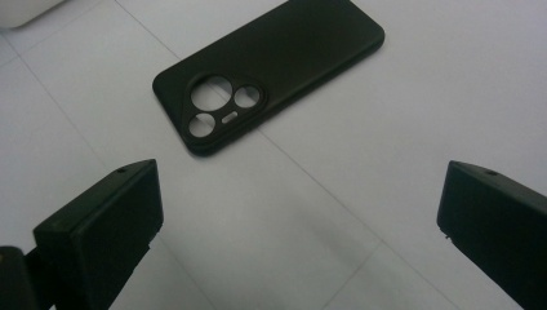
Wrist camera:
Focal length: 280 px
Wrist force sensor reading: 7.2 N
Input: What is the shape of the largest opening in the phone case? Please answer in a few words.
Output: Round, like a circle
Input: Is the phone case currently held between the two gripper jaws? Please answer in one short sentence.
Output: No, the phone case is lying on the surface beyond the jaws.
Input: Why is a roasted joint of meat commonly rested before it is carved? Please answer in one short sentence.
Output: Resting helps the meat retain its juices when it is carved.
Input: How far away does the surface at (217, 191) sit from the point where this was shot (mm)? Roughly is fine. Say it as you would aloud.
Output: One hundred seventy-nine millimetres
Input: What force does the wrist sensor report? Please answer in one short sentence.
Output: The wrist sensor reports a force of 7.2 N.
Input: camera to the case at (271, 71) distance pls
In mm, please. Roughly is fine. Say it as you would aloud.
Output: One hundred ninety-eight millimetres
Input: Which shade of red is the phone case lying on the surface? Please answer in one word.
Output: Black
